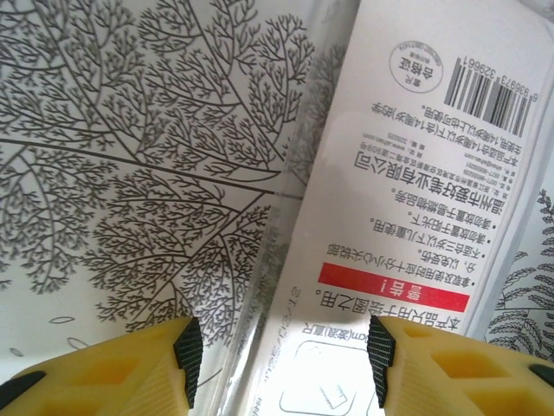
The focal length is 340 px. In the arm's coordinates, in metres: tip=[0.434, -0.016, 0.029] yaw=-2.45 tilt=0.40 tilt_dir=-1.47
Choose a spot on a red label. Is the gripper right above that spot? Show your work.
Red label: at (339, 276)
Where the gripper would land: (277, 314)
Gap right in the image ≈ 0.020 m
Gap up in the image ≈ 0.010 m
Image right, in the arm's axes = (cos(yaw), sin(yaw)) = (cos(-2.45), sin(-2.45)) = (-0.770, -0.638)
Image up, in the arm's axes = (-sin(yaw), cos(yaw)) = (0.638, -0.770)
Move = gap right × image right + gap up × image up = 0.020 × (-0.770, -0.638) + 0.010 × (0.638, -0.770) = (-0.009, -0.020) m
New position = tip + move = (0.434, -0.016) + (-0.009, -0.020) = (0.425, -0.036) m
Length of the move = √((-0.009)² + (-0.020)²) = 0.022 m
Lined up (within 0.02 m)? 0.022 ≥ 0.02, so no
